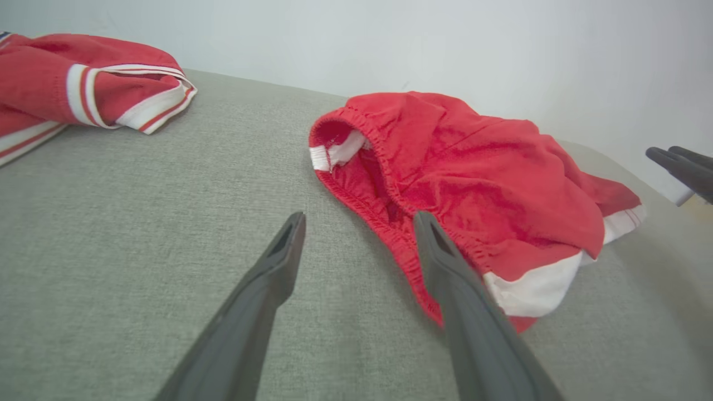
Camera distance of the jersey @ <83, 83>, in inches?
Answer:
7.3 inches
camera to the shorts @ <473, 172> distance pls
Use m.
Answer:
0.219 metres
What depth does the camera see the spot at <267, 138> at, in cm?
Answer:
25.7 centimetres
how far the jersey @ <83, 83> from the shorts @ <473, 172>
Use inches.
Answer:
12.0 inches
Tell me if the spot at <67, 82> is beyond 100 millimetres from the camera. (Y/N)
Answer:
Y
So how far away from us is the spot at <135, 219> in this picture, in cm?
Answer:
16.6 centimetres
